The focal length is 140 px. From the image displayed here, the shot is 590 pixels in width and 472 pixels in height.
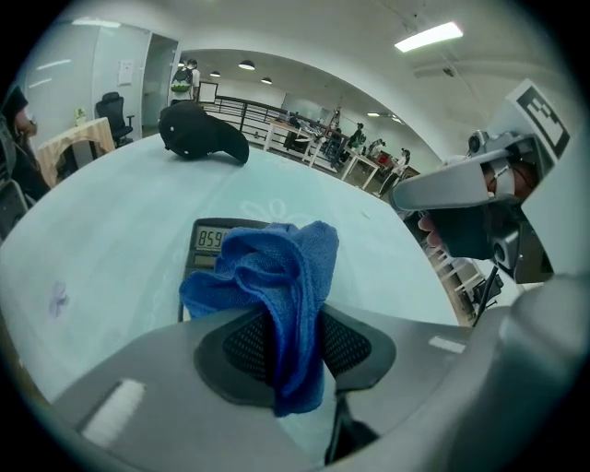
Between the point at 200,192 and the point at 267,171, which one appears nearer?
the point at 200,192

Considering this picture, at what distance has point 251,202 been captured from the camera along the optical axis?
0.260 m

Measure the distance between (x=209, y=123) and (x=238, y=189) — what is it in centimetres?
17.2

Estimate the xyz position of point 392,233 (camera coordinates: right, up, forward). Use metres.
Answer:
(0.325, -0.006, 0.419)

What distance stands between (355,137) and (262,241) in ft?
14.144

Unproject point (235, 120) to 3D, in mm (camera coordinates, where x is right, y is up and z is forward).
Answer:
(-1588, 2913, 2874)

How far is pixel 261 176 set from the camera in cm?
35.1

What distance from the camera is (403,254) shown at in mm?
349

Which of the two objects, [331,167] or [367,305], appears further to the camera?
[331,167]

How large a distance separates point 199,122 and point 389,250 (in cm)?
55.7

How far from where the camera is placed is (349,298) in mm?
190

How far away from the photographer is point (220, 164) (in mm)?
321

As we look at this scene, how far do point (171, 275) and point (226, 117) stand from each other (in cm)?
439.5

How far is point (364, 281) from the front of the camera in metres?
0.224

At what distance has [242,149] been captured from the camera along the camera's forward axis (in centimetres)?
30.4

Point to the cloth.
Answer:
(277, 286)

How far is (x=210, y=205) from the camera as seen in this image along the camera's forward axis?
21.4 centimetres
